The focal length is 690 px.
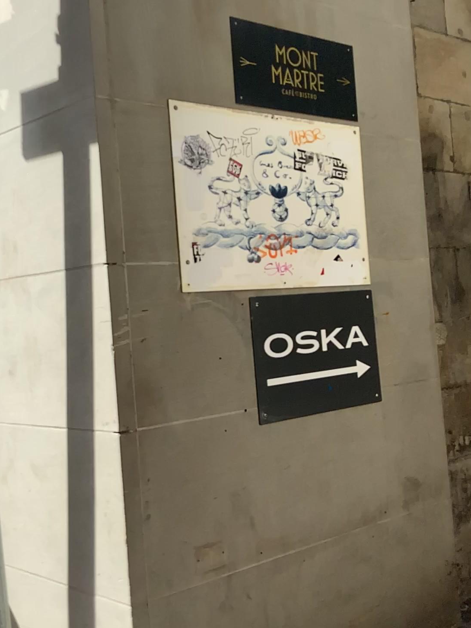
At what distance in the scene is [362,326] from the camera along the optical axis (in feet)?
8.05

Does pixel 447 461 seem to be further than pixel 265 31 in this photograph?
Yes

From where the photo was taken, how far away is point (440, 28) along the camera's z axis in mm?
2971

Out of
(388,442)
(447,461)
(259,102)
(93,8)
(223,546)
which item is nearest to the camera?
(93,8)

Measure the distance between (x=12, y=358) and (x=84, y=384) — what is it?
36 centimetres

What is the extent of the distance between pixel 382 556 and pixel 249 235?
124 cm

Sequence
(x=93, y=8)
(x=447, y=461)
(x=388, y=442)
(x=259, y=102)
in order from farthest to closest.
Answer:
(x=447, y=461)
(x=388, y=442)
(x=259, y=102)
(x=93, y=8)

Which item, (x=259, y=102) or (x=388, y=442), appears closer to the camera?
(x=259, y=102)

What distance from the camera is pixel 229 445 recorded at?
82.0 inches

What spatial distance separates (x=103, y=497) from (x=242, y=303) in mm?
703

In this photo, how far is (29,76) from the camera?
2.07 metres

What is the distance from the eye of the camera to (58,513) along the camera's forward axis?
2071 millimetres

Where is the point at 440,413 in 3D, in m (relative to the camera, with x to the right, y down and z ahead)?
(0.80, 0.39, 2.71)

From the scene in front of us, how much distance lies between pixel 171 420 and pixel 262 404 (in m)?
0.33

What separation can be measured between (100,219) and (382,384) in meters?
1.21

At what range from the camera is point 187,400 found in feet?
6.56

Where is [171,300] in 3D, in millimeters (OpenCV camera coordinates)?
(-184, -40, 1977)

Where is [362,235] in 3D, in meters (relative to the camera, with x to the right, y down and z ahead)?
(0.46, -0.28, 2.47)

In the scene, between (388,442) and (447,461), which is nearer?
(388,442)

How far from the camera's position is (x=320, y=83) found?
238cm

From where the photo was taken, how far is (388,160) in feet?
8.48

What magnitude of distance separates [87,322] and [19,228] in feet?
1.41

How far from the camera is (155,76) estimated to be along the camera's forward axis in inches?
77.9
